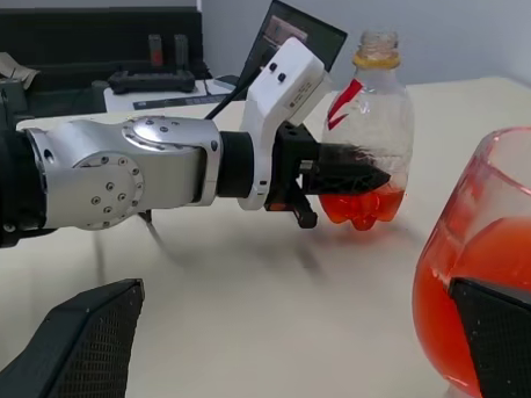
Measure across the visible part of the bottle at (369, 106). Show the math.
Real span ≈ 15.6 cm
Edges: (360, 230), (376, 32)
Span in the image = sqrt((376 - 360)^2 + (230 - 32)^2) = 199 px
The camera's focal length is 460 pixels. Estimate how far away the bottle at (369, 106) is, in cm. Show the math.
Depth = focal length * real span / span in the image = 460 * 15.6 / 199 = 36.1 cm
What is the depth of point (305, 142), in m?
0.336
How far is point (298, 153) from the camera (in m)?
0.338
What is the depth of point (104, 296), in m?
0.085
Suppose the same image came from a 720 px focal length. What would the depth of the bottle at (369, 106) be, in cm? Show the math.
Depth = focal length * real span / span in the image = 720 * 15.6 / 199 = 56.4 cm
